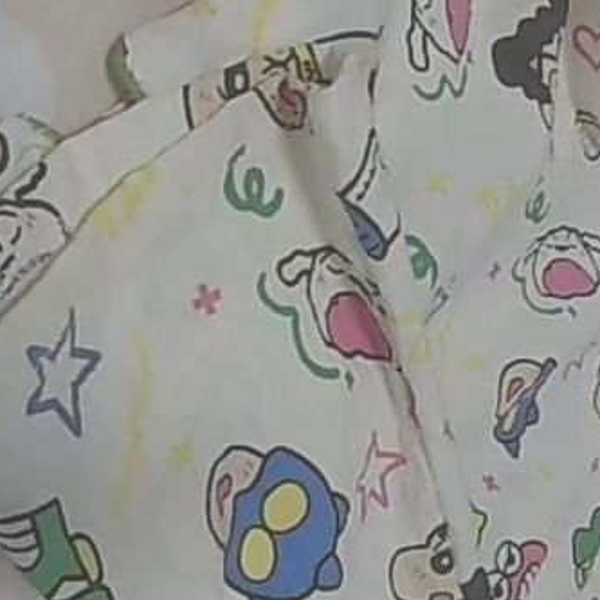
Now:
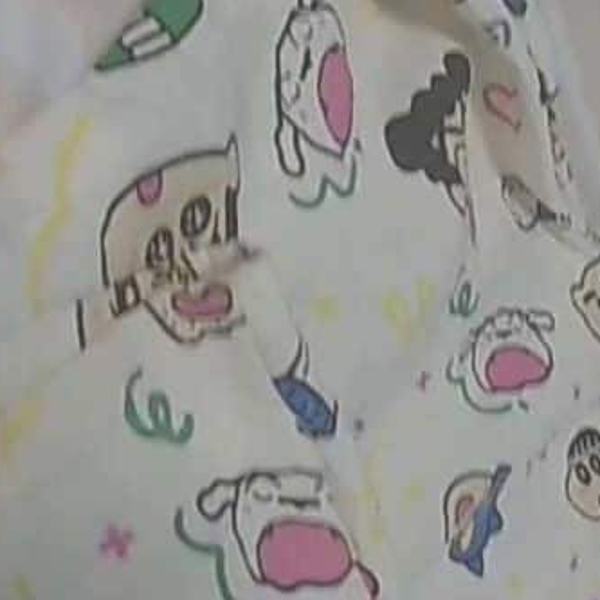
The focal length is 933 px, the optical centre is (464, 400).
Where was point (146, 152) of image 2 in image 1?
[319, 24]
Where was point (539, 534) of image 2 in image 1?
[568, 432]
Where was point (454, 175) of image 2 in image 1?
[546, 96]
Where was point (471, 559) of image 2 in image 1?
[510, 439]
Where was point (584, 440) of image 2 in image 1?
out of view
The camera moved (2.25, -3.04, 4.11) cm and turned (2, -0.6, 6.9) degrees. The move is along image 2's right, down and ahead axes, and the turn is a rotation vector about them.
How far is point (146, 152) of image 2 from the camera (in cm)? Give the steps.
In image 1: (319, 24)
Lens distortion: too large to triangulate
Depth ≈ 18.8 cm
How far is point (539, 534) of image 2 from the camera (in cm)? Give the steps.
In image 1: (568, 432)
Lens distortion: small
Without the rotation = (568, 432) rotated by (-2, 0.6, -6.9) degrees = (583, 451)
Shift in y = 451 − 534 = -83 px
Pixels from centre = 451 − 400 = 51 px
Depth = (focal length × move down − pixels from centre × move ahead) ÷ shift = (933 × (-3.04) − 51 × 4.11) ÷ (-83) = (-2836.32 − 209.61) ÷ (-83) = -3045.93 ÷ (-83) = 36.7 cm
